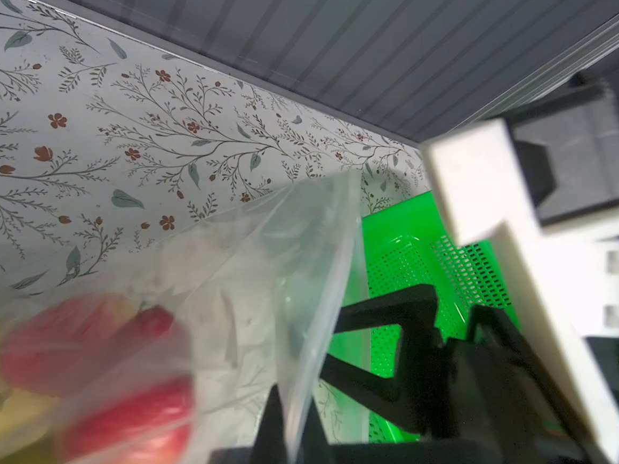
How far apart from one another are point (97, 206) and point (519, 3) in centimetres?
65.3

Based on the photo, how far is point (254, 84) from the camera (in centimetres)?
54.0

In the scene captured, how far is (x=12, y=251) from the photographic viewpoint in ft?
0.911

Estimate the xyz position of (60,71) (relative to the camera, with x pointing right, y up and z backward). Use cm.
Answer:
(-26.6, 16.1, -35.4)

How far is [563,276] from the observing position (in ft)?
0.377

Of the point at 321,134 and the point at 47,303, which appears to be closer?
the point at 47,303

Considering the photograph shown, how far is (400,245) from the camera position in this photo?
606mm

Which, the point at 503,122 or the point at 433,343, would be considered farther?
the point at 433,343

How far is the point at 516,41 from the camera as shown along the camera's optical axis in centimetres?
62.2

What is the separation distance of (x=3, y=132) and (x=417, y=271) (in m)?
0.564

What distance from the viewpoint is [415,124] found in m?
0.786

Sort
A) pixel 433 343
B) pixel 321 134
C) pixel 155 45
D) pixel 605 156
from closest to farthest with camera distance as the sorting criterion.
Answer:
pixel 605 156 → pixel 433 343 → pixel 155 45 → pixel 321 134

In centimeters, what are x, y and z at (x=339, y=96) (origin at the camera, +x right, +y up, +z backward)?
(5.5, 24.0, -66.4)

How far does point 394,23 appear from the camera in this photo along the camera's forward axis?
54.0cm

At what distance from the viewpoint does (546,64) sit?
27.07 inches

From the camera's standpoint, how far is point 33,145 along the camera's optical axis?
314 mm

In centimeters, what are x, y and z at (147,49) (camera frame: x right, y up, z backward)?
(-21.1, 22.3, -43.6)

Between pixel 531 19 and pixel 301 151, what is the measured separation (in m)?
0.433

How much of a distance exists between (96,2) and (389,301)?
502 mm

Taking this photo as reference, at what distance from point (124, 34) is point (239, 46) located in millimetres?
166

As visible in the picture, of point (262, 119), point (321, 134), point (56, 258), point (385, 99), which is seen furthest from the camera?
point (385, 99)

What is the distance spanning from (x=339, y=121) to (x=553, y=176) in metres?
0.583

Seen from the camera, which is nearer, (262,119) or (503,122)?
(503,122)
